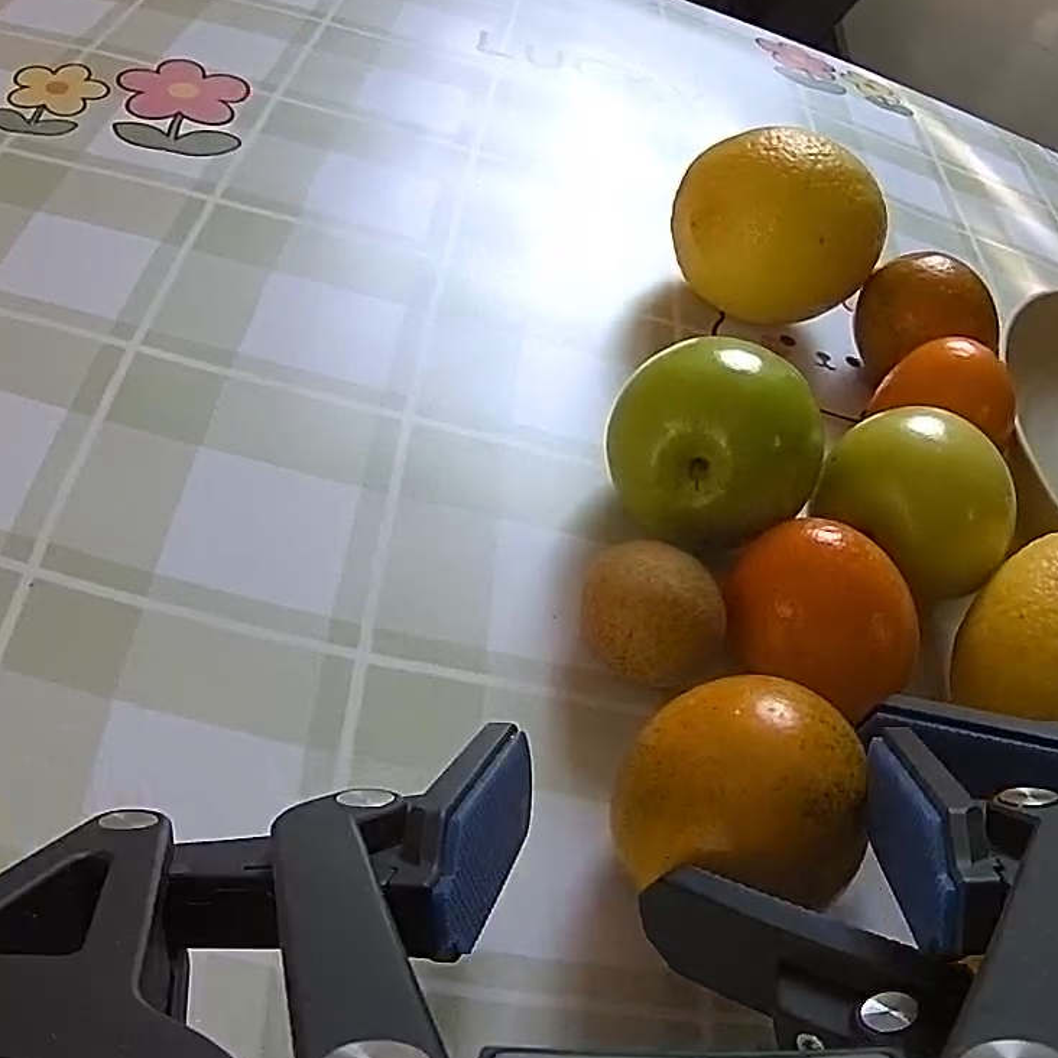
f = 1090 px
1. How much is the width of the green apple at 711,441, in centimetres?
4.3
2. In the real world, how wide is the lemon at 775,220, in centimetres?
5.6
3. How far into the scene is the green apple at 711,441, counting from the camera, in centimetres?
20.4
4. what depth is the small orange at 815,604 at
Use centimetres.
19.6
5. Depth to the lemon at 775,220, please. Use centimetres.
26.2
